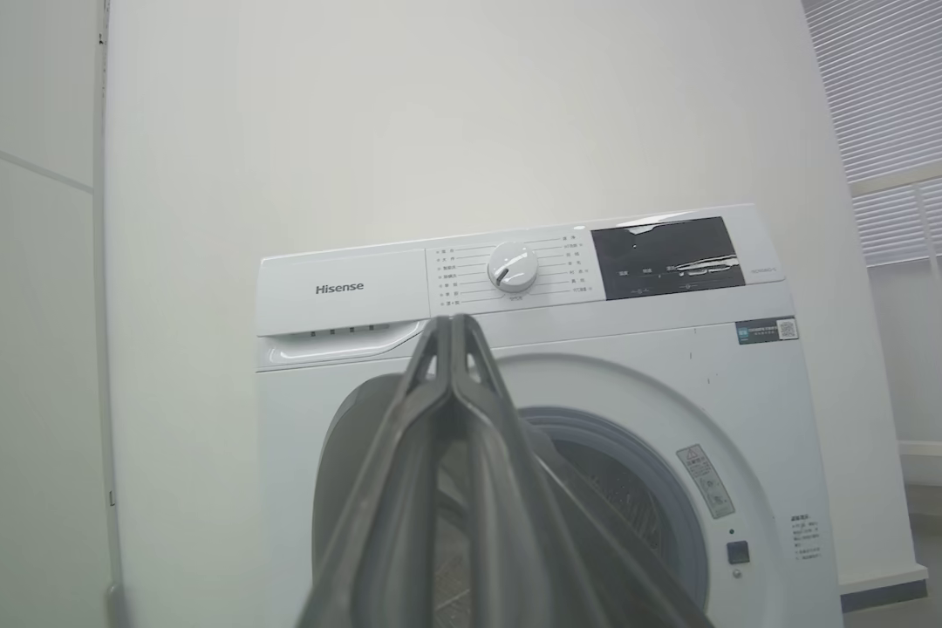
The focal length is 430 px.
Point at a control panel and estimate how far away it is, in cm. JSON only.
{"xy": [515, 269], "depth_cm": 47.7}
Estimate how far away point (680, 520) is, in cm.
45.4
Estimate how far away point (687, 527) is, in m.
0.45
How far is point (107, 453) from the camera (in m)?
1.06
